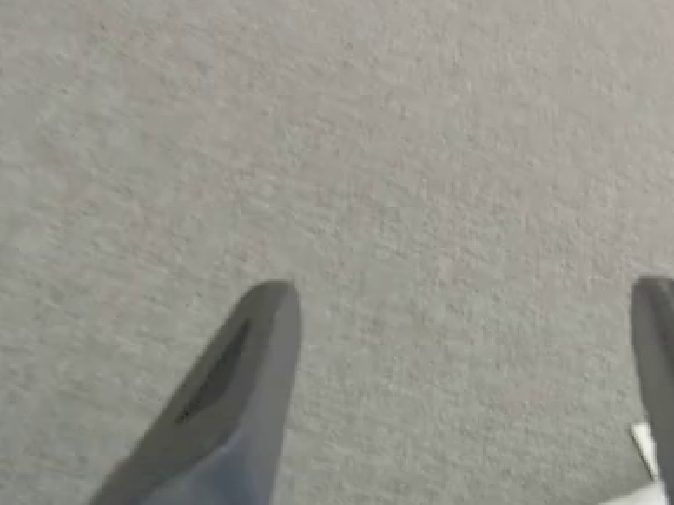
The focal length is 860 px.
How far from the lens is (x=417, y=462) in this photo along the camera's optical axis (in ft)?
0.63

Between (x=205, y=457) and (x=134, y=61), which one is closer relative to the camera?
(x=205, y=457)

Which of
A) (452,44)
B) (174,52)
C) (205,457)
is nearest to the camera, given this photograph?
(205,457)

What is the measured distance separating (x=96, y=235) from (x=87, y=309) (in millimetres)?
19

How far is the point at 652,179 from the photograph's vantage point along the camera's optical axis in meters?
0.27

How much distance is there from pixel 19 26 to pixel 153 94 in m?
0.04

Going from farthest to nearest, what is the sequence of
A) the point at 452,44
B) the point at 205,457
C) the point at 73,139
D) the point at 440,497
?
the point at 452,44 → the point at 73,139 → the point at 440,497 → the point at 205,457

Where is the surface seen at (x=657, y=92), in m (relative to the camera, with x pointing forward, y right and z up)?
(0.302, 0.118, 0.060)

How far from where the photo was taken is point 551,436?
20.6 centimetres

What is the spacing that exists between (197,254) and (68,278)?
0.094ft

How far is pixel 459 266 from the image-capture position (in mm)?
225

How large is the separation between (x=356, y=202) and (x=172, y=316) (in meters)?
0.06

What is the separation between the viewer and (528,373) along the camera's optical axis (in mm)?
213

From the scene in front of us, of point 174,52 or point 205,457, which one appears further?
point 174,52

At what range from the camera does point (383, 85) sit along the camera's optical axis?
9.94 inches

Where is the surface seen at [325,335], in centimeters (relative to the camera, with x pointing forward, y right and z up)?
(20.2, -0.3, -1.9)

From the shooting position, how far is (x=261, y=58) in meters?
0.24

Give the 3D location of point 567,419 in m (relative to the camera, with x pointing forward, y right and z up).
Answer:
(0.210, 0.058, -0.042)

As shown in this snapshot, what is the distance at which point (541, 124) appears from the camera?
266mm

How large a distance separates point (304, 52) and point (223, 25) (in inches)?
0.95

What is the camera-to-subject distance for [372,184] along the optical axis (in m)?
0.23

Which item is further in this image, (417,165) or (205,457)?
(417,165)

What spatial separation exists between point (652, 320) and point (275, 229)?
0.13m
